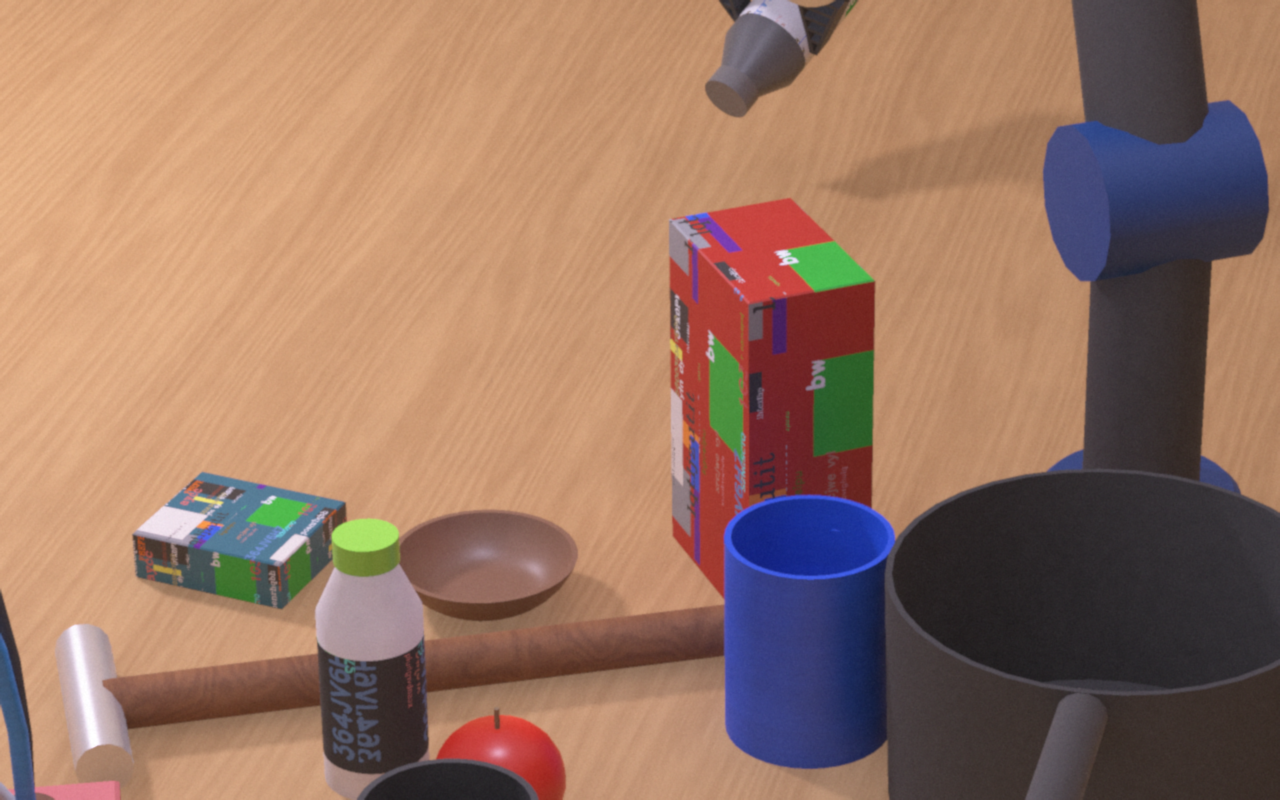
Input: What is the true 3D distance from the mug at pixel (806, 631) to point (942, 73)? No need to be exact.
Output: The distance separating the mug at pixel (806, 631) and point (942, 73) is roughly 83 cm.
Input: Which object, the bottle at pixel (760, 55) or the mug at pixel (806, 631), has more distance to the camera?
Output: Comparing the mug at pixel (806, 631) and the bottle at pixel (760, 55), the more distant object is the bottle.
Input: Check if point (233, 260) is closer to camera than point (161, 532). True or false?
Output: false
